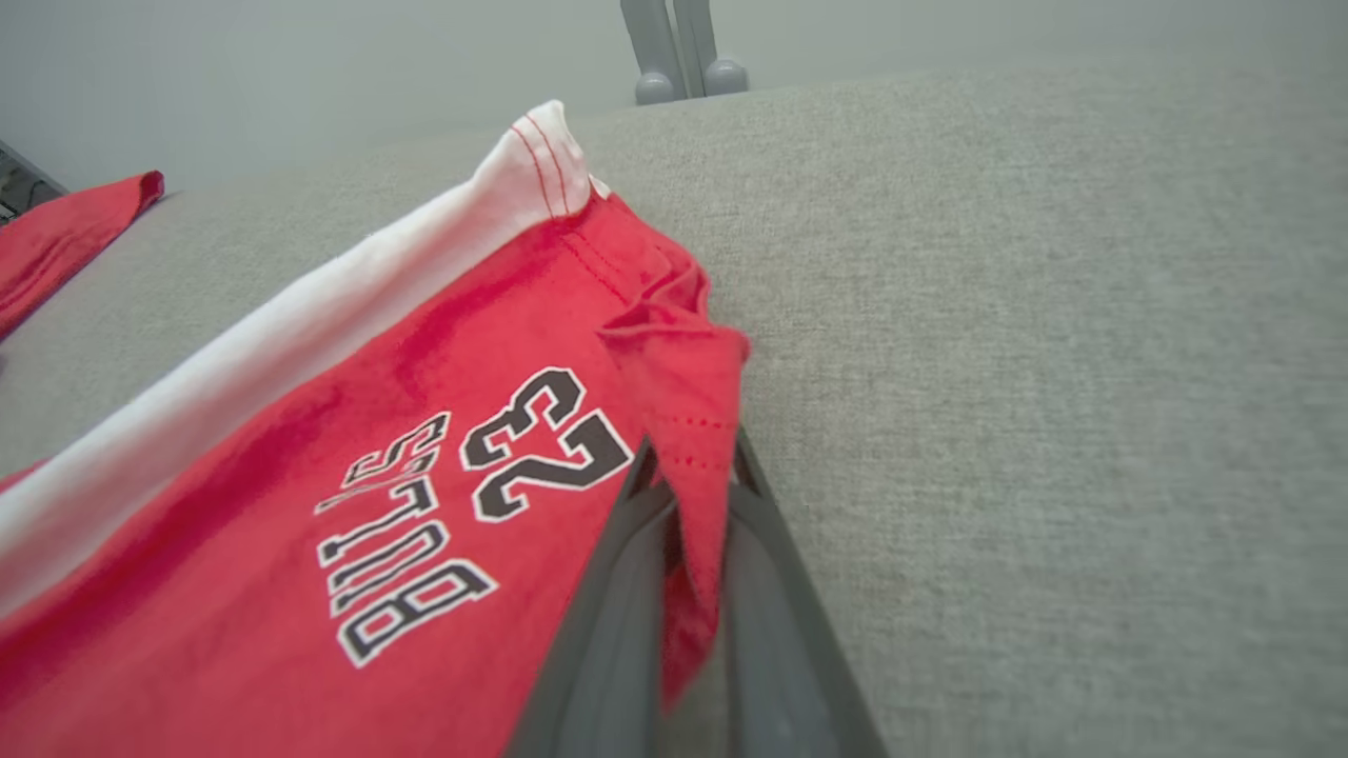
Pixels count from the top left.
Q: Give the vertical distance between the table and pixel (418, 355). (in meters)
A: 0.017
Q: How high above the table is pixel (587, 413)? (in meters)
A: 0.018
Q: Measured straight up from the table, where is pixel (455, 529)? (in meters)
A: 0.022
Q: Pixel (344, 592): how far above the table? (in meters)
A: 0.023
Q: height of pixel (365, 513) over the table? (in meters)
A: 0.022
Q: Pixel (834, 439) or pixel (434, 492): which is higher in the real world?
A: pixel (434, 492)
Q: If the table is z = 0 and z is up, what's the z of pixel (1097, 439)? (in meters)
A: 0.000
